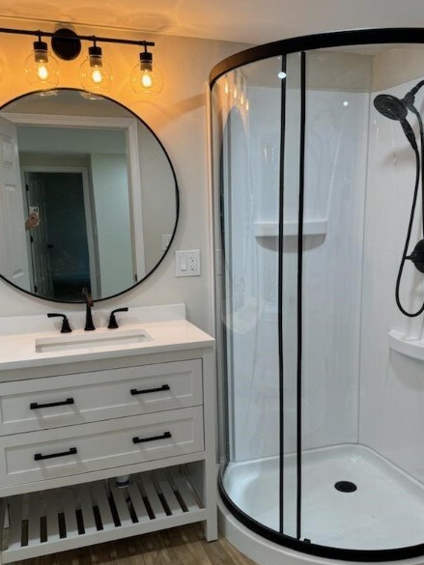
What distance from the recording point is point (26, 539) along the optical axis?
2114 mm

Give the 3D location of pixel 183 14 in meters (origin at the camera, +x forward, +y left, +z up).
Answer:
(2.16, 0.12, 1.09)

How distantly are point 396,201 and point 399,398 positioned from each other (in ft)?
3.22

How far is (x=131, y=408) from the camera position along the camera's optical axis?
81.8 inches

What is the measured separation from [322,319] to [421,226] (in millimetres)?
645

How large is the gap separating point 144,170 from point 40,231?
0.56 metres

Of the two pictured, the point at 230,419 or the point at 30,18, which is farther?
the point at 230,419

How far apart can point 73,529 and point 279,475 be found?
95 centimetres

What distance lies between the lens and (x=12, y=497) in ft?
7.85

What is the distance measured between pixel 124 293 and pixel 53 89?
952mm

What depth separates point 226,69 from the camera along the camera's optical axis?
2.22 metres

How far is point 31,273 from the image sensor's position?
236 cm

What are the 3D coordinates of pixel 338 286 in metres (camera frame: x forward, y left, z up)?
(2.60, -0.64, -0.02)

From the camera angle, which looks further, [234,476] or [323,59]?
[234,476]

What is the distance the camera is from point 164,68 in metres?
2.45

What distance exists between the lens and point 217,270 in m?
2.57

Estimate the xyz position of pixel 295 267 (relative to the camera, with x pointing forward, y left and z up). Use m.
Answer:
(2.39, -0.39, 0.07)

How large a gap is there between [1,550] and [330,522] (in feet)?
4.46

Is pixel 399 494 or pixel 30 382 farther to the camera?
pixel 399 494

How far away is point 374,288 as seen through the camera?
2630 millimetres

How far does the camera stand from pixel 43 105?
90.9 inches
